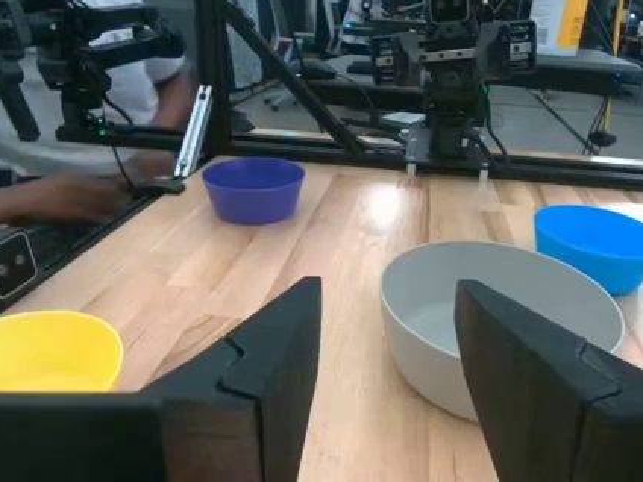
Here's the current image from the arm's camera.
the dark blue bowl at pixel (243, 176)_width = 9.9 centimetres
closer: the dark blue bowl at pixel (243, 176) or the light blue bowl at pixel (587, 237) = the light blue bowl
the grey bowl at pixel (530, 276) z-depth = 38.8 centimetres
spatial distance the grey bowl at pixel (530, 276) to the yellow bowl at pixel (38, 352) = 34.8 centimetres
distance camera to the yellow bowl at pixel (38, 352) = 30.4 centimetres
